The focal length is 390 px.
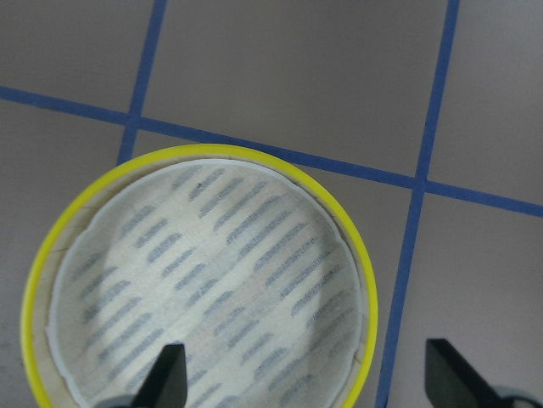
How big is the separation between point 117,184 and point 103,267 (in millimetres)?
63

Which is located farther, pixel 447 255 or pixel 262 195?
pixel 447 255

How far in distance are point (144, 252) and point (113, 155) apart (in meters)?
0.084

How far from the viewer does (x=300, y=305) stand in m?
0.285

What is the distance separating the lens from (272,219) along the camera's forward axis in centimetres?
28.7

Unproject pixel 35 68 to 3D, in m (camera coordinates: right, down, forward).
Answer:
(-0.186, -0.106, 0.306)

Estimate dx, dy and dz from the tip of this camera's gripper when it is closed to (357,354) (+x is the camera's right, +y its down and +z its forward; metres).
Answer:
(0.045, 0.043, 0.105)

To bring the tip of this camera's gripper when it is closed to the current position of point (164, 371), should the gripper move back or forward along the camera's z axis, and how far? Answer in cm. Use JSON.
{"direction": "back", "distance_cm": 3.7}

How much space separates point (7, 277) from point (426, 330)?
12.82 inches

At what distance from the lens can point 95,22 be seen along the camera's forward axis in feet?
1.019

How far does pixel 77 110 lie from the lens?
307 millimetres

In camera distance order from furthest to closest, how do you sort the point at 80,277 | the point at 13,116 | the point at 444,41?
1. the point at 444,41
2. the point at 13,116
3. the point at 80,277

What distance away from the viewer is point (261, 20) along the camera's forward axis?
0.319 metres

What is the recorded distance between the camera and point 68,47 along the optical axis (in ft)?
1.012

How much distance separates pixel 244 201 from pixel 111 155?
0.113 m

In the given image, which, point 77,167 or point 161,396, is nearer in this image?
point 161,396

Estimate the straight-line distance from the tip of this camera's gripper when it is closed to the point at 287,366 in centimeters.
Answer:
13.4

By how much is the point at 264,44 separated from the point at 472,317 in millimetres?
275

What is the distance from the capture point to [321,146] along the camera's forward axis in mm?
316

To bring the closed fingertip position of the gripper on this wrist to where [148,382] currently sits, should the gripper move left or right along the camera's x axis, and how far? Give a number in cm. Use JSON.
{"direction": "left", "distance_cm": 4.9}

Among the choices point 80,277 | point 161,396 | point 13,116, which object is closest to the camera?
point 161,396

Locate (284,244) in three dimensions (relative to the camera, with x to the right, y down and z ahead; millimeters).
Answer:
(8, 29, 286)

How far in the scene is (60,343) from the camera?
26.2 centimetres

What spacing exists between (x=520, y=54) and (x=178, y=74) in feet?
0.930

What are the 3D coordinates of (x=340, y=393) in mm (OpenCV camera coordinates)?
(46, 131, 272)

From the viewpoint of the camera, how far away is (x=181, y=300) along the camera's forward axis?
28.0 centimetres

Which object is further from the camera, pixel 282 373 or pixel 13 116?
pixel 13 116
